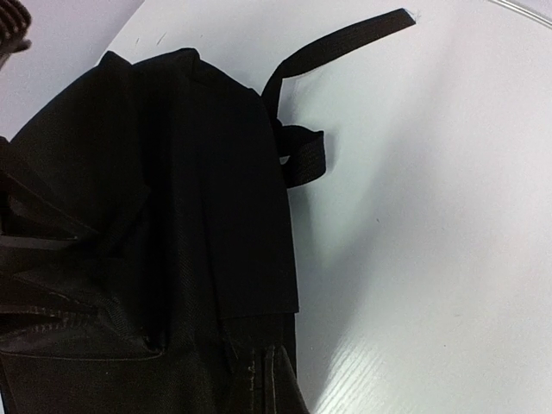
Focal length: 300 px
- In terms of depth, which comes first from the camera: the spot at (x=299, y=279) or the spot at (x=251, y=74)? Answer in a sentence.
- The spot at (x=299, y=279) and the spot at (x=251, y=74) differ in depth, and the closer of them is the spot at (x=299, y=279).
- In terms of depth, which comes first from the camera: the spot at (x=307, y=393) or the spot at (x=122, y=125)? Answer in a sentence.
- The spot at (x=307, y=393) and the spot at (x=122, y=125) differ in depth, and the closer of them is the spot at (x=122, y=125).
- what is distance of the spot at (x=496, y=310) to the camera
I need it in centimeters. Answer in a sentence.
- The spot at (x=496, y=310) appears at a camera distance of 16.8 centimeters.
- distance from camera to the spot at (x=398, y=223) (centimeters)? Answer in a sentence.
- The spot at (x=398, y=223) lies at roughly 21.1 centimeters from the camera.
- Find the distance between the spot at (x=202, y=79) and the camera. I need it in centimeters. Answer in a sentence.
- The camera sees the spot at (x=202, y=79) at a depth of 19.8 centimeters.
- I need the actual distance from the spot at (x=299, y=279) to the spot at (x=496, y=310), not the on-screen one. I need it in centimeters. Answer in a sentence.
- From the spot at (x=299, y=279) to the spot at (x=496, y=310) it is 15.9 centimeters.
- Could you tell me how far apart the spot at (x=202, y=79) and the spot at (x=251, y=74) really are (centimeters)? Answer in a sentence.
- The distance of the spot at (x=202, y=79) from the spot at (x=251, y=74) is about 11.2 centimeters.
